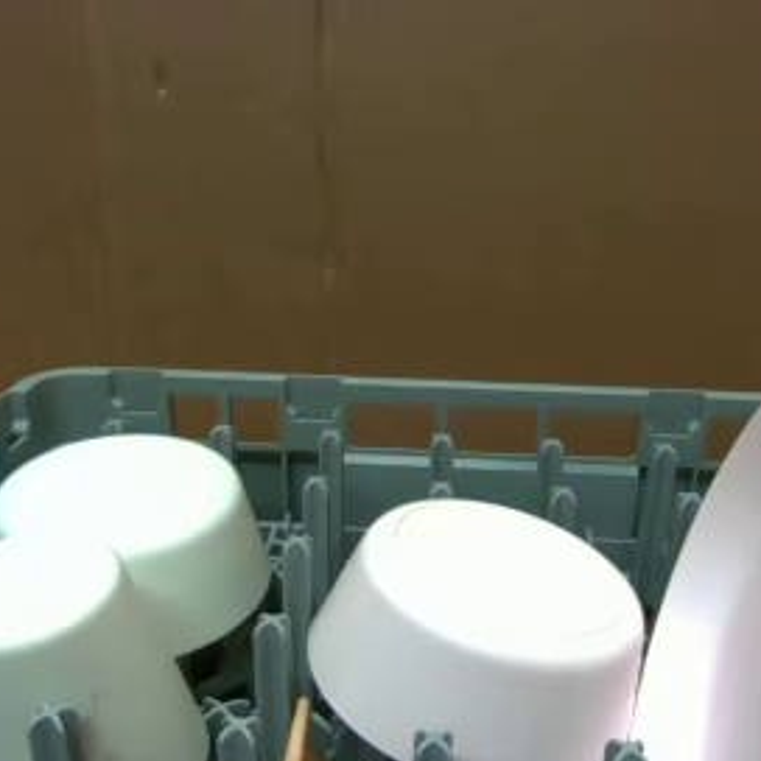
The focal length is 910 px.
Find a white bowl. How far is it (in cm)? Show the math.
Location: (479, 619)
Edge pixels: (343, 577), (628, 720)
Size in pixels = √((628 − 343)² + (720 − 577)²) = 319 px
Actual size ≈ 10.2 cm
Depth = focal length × actual size / size in pixels = 910 × 10.2 / 319 = 29.1 cm
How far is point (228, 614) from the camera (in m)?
0.359
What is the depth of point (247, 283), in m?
0.607
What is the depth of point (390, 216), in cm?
57.7
